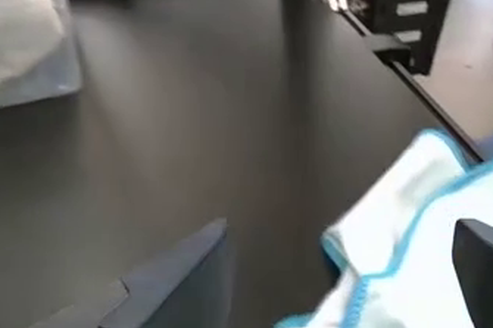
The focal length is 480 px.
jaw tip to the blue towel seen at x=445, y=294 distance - 13 cm
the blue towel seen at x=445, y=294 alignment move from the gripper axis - right 6 cm / down 8 cm
